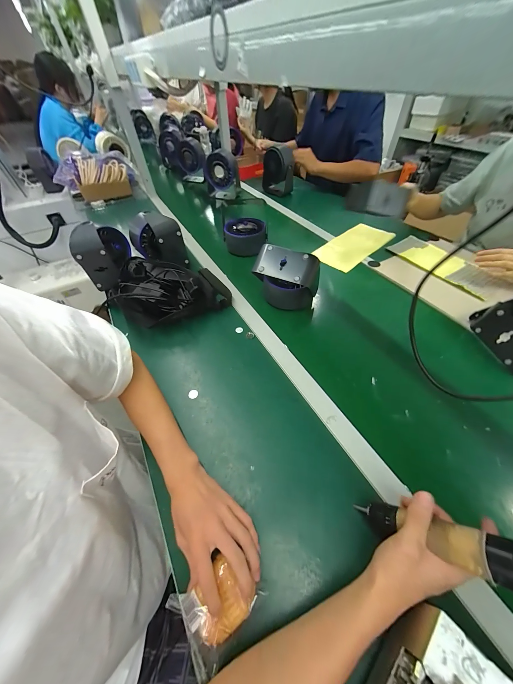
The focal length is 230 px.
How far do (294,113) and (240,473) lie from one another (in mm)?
1982

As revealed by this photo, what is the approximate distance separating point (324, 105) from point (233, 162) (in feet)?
1.56

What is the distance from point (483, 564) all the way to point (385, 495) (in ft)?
0.44

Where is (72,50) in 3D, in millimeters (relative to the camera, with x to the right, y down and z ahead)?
(-1325, -2094, 1632)

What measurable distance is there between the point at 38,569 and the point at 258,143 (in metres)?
1.61

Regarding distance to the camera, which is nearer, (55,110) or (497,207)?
(497,207)

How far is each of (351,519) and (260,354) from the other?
0.32m

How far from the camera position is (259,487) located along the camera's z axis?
14.19 inches

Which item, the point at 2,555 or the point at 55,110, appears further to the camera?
the point at 55,110

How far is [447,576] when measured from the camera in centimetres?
23.4

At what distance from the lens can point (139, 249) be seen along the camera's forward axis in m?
0.70

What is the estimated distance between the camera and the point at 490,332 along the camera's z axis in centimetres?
50.3

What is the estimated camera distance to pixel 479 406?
1.374ft

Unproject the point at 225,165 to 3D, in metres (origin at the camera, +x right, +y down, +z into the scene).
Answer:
(-0.135, -0.777, 0.998)

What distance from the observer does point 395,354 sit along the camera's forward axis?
0.48 meters

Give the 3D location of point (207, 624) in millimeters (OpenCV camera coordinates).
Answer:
(-54, 309, 248)

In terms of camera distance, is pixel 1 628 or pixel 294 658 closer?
pixel 1 628

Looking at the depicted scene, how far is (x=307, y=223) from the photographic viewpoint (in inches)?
36.46

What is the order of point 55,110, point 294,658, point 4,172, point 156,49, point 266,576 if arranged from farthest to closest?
point 55,110, point 4,172, point 156,49, point 266,576, point 294,658

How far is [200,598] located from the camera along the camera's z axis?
25.7 cm

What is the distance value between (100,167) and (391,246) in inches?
51.17

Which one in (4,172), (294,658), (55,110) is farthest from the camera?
(55,110)

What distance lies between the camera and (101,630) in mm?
236
